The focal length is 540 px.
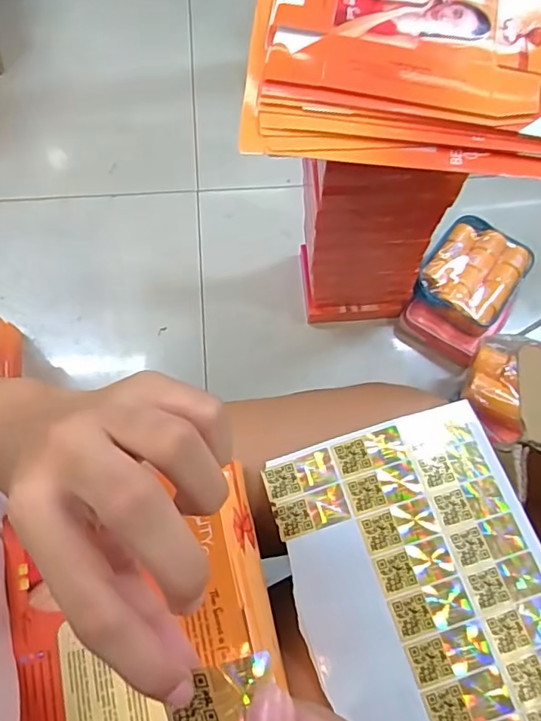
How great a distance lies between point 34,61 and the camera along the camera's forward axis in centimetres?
91.0

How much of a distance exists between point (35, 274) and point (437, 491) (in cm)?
76.8

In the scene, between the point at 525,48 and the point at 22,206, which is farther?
the point at 22,206

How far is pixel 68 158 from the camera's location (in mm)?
866

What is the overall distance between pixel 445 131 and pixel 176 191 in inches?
21.80

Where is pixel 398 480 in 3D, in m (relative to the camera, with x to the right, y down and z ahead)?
(0.069, 0.065, 0.293)

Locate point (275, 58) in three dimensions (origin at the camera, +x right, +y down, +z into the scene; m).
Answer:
(0.004, -0.212, 0.380)

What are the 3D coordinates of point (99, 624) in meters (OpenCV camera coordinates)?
(-0.046, 0.071, 0.146)

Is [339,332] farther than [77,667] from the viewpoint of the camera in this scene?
Yes

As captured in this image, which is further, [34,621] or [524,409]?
[524,409]

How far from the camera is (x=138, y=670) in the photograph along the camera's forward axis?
15.1 centimetres

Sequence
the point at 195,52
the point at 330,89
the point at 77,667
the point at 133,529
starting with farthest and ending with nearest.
the point at 195,52
the point at 330,89
the point at 77,667
the point at 133,529

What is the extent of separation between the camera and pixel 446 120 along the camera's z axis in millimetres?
371

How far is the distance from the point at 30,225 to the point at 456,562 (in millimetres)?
815

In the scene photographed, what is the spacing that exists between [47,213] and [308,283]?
1.499 ft

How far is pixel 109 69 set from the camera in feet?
2.993

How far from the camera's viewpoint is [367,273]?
666 mm

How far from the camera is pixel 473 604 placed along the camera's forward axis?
26.9 cm

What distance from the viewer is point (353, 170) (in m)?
0.488

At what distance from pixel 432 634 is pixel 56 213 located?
81.2cm

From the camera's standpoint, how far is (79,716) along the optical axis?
0.245 m

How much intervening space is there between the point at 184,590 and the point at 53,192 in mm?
841

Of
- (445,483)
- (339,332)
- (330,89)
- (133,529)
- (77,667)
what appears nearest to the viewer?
(133,529)
